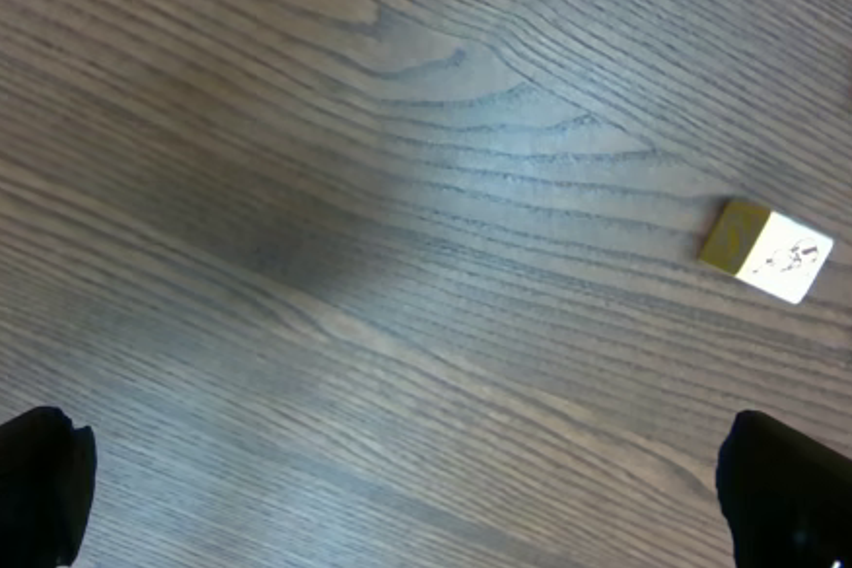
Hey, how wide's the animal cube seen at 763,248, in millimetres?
28mm
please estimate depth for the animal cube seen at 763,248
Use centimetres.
25.0cm
